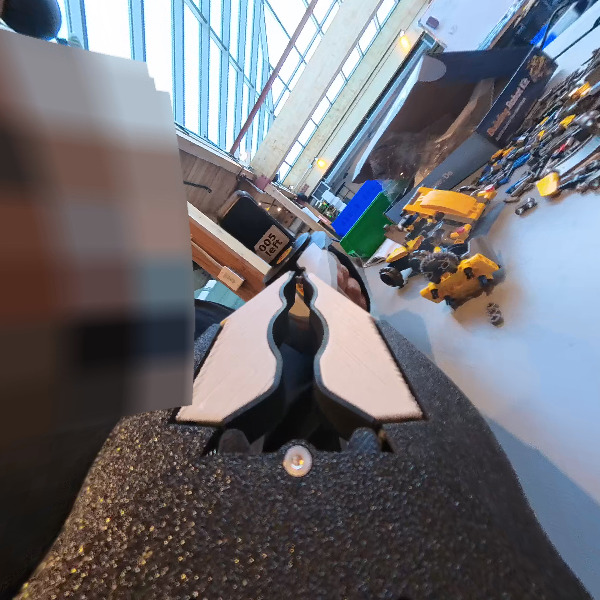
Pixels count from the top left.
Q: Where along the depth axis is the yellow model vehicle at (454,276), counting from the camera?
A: 0.209 m
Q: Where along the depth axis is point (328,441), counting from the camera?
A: 0.246 m
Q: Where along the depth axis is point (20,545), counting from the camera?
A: 0.162 m
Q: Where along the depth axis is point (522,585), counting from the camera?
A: 0.038 m
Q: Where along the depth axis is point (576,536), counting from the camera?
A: 0.083 m
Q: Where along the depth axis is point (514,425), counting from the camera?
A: 0.121 m
